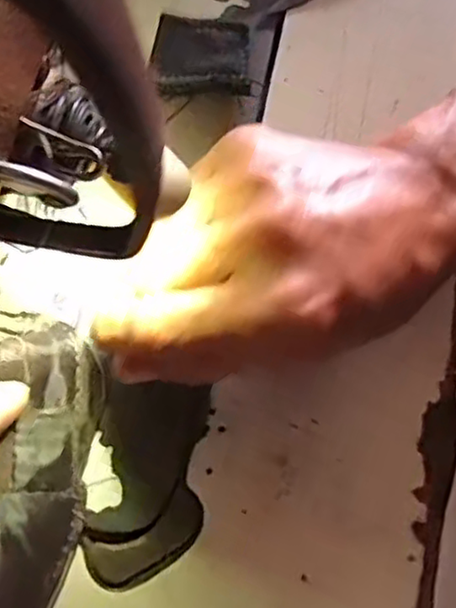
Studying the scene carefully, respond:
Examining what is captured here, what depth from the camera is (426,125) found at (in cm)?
23.9

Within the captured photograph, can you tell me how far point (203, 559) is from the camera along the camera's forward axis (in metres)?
0.258

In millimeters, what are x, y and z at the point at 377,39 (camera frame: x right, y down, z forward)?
(69, -122, 295)

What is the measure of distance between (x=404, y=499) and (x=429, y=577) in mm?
26

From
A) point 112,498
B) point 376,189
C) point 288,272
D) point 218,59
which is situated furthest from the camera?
point 218,59

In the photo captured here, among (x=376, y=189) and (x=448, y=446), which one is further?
(x=448, y=446)

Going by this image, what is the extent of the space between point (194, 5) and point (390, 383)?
0.606 ft

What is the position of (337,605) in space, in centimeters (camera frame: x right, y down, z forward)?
(3.7, 10.1, 26.1)

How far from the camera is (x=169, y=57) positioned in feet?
0.922

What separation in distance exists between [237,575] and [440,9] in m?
0.253

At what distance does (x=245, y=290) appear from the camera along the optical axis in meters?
0.196

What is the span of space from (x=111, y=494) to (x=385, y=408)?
0.351 ft

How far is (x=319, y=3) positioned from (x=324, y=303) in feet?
0.559

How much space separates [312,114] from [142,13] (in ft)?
0.295

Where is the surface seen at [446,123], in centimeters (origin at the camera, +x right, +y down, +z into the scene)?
(7.9, -6.7, 23.9)

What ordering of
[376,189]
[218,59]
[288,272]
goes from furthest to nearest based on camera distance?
[218,59]
[376,189]
[288,272]

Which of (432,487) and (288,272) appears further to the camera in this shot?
(432,487)

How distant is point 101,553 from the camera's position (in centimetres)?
25.5

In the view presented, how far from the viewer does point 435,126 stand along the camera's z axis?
0.238 meters

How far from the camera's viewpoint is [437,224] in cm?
22.7

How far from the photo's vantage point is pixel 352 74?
29.1cm

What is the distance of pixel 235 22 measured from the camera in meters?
0.289
